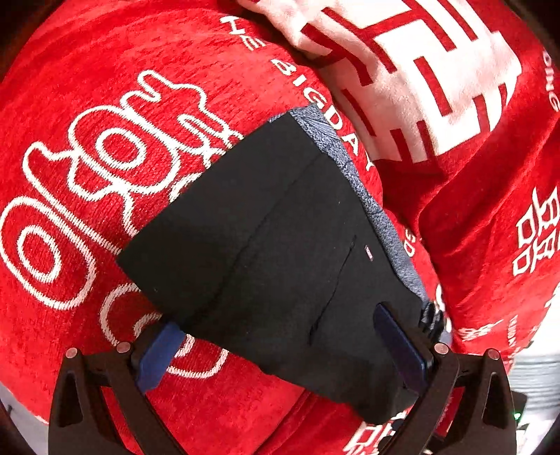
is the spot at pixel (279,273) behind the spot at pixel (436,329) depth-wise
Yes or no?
No
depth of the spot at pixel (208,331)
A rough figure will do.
The z-distance from the camera to the spot at pixel (208,331) is 100mm.
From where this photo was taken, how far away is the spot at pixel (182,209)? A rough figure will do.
The camera is separated from the spot at pixel (182,209) by 101mm.
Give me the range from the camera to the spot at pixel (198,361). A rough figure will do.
The range from the camera to the spot at pixel (198,361) is 105mm.
